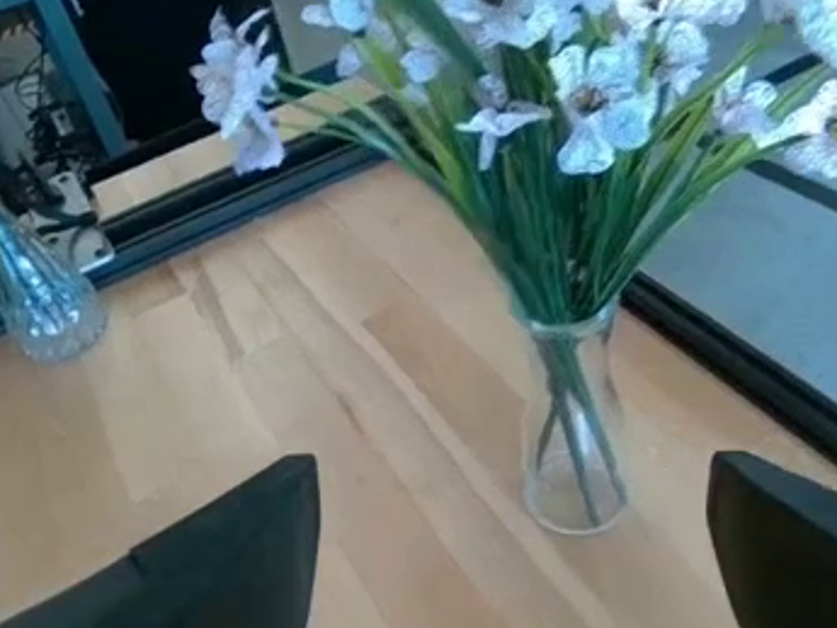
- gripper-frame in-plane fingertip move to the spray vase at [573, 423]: 6cm to the right, 10cm down.
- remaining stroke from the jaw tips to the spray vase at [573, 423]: 24cm.
